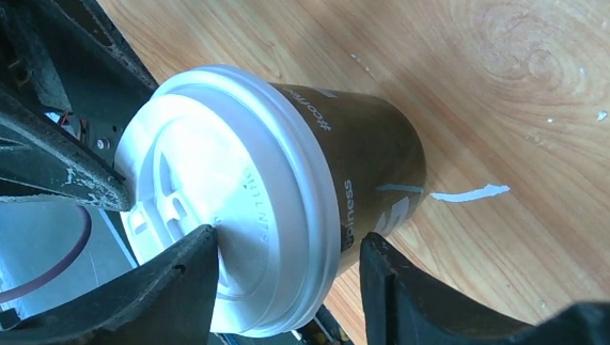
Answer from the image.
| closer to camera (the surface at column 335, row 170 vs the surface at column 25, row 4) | The surface at column 335, row 170 |
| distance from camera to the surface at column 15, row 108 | 14 cm |
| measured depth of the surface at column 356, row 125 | 16 cm |
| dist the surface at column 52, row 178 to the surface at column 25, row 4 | 6 cm |
